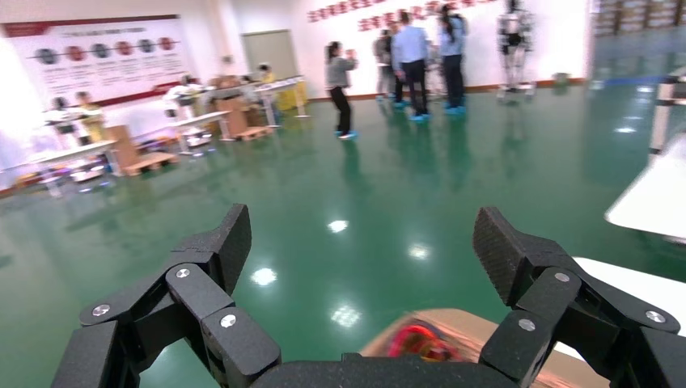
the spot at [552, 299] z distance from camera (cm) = 9.4
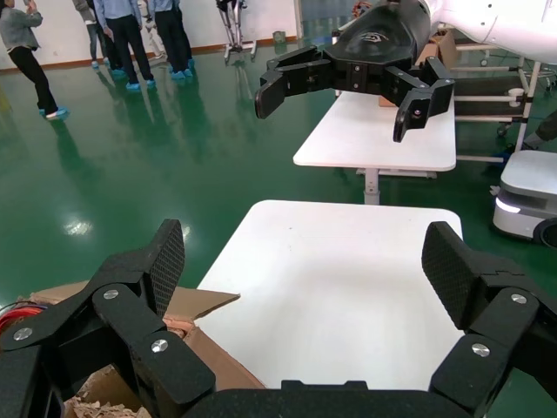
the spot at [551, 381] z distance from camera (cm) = 9.9
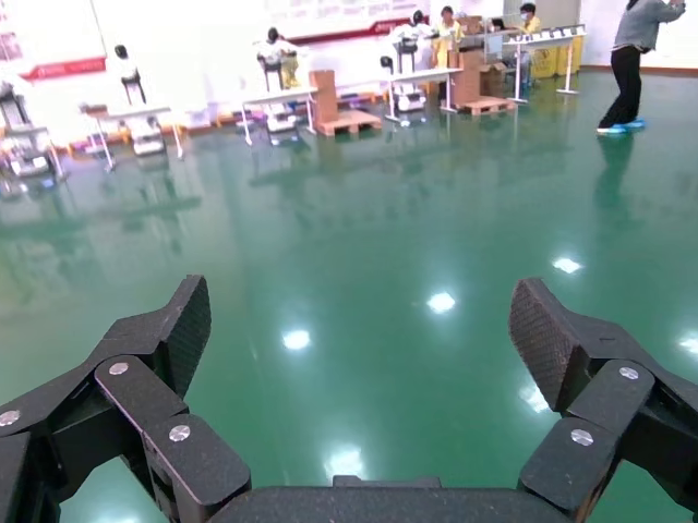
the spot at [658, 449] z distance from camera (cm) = 10.1
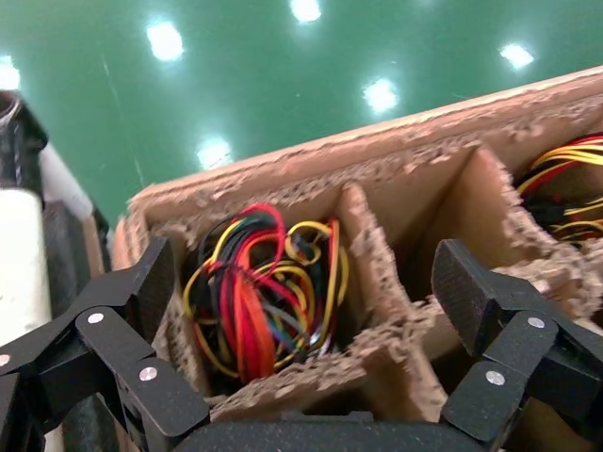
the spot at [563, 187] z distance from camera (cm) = 27.0
